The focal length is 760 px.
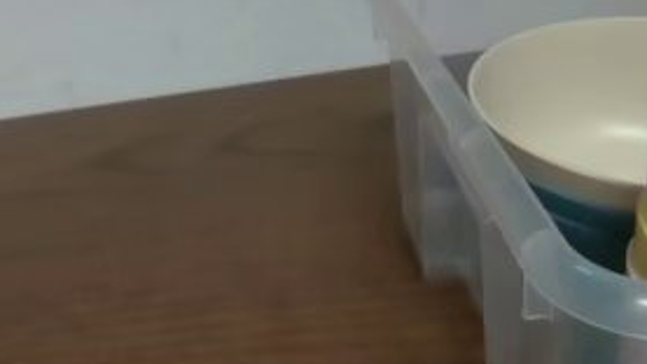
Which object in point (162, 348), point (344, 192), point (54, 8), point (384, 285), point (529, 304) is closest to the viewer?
point (529, 304)

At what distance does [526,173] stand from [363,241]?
0.135 m

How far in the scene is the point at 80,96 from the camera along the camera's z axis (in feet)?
1.947

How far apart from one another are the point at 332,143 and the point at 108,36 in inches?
7.84

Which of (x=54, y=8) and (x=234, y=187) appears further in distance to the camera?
(x=54, y=8)

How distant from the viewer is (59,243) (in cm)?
43.6

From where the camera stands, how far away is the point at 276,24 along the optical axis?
602 millimetres

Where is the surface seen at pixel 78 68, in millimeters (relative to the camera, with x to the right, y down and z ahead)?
(-195, -90, 582)

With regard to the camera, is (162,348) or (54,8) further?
(54,8)

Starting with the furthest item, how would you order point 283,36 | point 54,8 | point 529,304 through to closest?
point 283,36 > point 54,8 > point 529,304

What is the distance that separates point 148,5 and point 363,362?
347mm

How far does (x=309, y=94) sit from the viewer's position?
23.45 inches

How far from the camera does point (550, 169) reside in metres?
0.305

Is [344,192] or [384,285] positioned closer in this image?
[384,285]

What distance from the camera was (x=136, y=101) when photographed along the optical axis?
60.4 cm

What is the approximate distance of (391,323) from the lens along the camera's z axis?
37.2 centimetres

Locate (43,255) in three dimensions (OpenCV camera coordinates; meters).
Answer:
(-0.164, 0.043, 0.427)

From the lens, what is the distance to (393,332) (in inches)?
14.38

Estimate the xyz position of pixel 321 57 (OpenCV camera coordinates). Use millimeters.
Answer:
(-4, -102, 624)

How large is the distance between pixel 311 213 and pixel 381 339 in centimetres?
11.3

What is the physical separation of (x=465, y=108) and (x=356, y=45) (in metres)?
0.375

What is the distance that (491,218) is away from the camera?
8.73 inches

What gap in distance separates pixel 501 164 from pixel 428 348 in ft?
0.494
